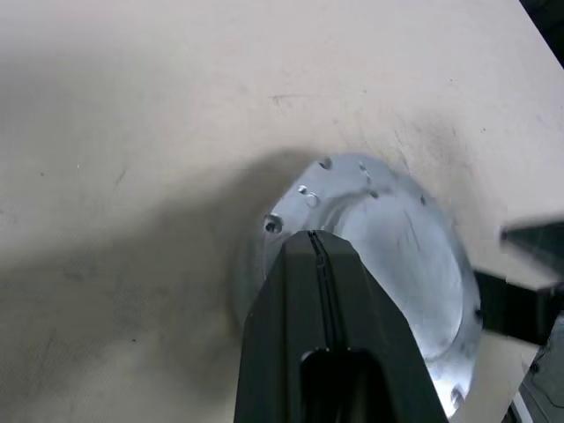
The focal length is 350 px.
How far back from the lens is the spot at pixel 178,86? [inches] Its depth is about 5.0in.
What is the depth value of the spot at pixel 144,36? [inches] 5.0in, roughly.
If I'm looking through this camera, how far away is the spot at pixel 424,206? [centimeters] The camera is 13.5cm from the spot at pixel 424,206.
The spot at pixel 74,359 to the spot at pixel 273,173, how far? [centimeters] 8.9cm
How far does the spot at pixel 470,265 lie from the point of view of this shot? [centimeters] Its depth is about 13.9cm.
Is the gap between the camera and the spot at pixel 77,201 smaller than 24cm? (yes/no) yes
